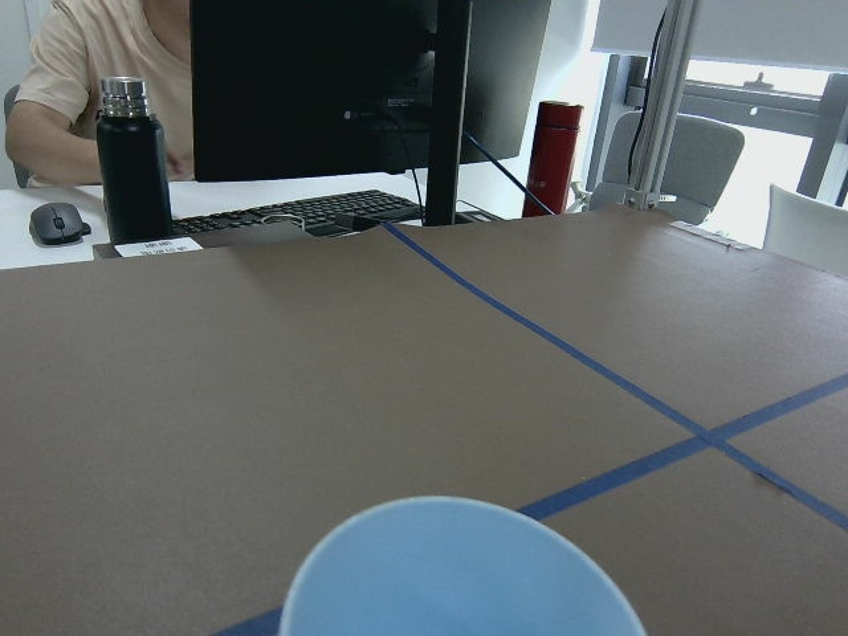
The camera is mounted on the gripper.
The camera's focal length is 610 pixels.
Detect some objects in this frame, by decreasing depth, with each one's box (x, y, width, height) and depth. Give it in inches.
red thermos bottle: [522, 102, 61, 115]; 33.8 in
black keyboard: [172, 189, 249, 47]; 33.3 in
black computer mouse: [30, 203, 61, 42]; 32.9 in
black thermos bottle: [97, 77, 75, 167]; 25.8 in
black computer monitor: [191, 0, 359, 182]; 25.7 in

